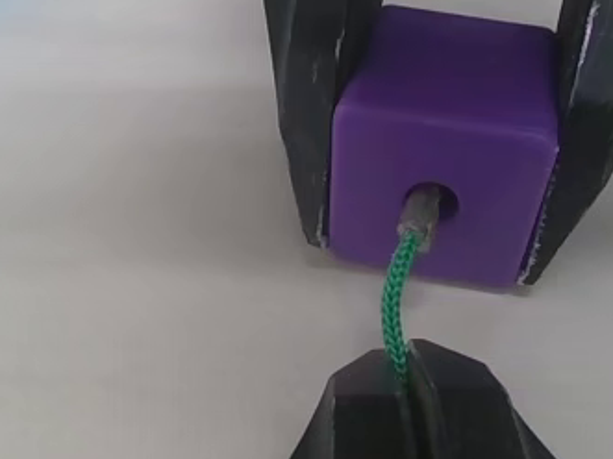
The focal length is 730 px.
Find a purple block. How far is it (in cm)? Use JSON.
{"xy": [449, 102], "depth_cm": 9.5}
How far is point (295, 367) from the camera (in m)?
0.10
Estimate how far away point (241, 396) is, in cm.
10.2
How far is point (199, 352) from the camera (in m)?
0.11
